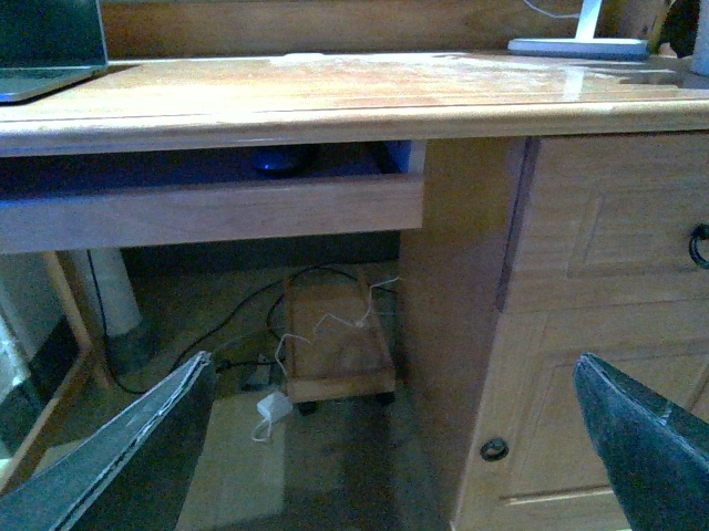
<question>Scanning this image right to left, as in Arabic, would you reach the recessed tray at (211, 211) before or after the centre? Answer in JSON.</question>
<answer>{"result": "after"}</answer>
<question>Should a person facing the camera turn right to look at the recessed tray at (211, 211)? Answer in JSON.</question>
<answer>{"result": "yes"}</answer>
